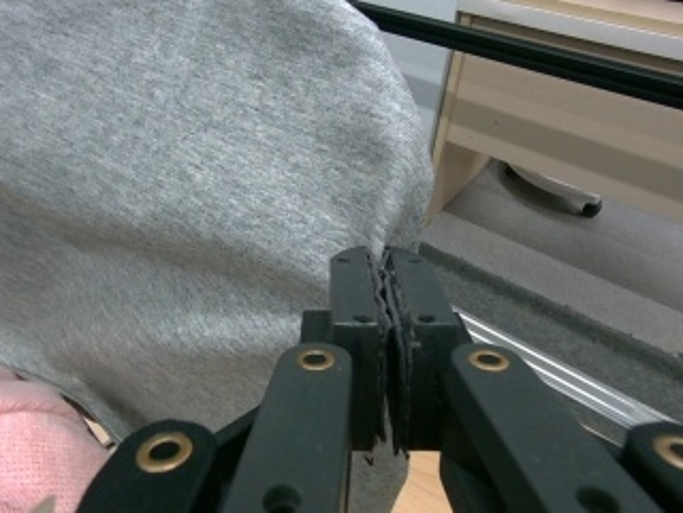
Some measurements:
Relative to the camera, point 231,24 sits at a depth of 168 millimeters.
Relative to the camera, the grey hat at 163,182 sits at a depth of 164 millimeters.
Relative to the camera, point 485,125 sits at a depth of 1290 millimeters.
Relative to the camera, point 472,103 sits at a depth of 1284 millimeters.
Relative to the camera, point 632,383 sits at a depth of 1130 millimeters.
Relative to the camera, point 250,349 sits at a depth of 165 millimeters.
